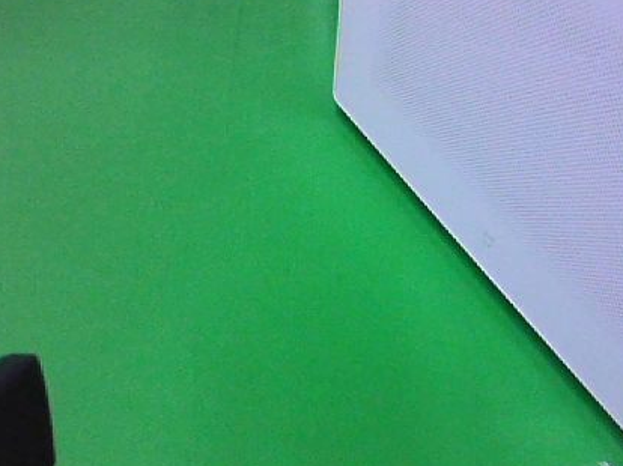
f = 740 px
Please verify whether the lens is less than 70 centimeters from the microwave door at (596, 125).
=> Yes
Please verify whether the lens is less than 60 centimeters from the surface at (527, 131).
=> Yes
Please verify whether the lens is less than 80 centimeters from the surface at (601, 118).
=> Yes
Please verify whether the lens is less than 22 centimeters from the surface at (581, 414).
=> No
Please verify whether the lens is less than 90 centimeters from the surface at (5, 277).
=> Yes
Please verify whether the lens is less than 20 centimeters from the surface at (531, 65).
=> No
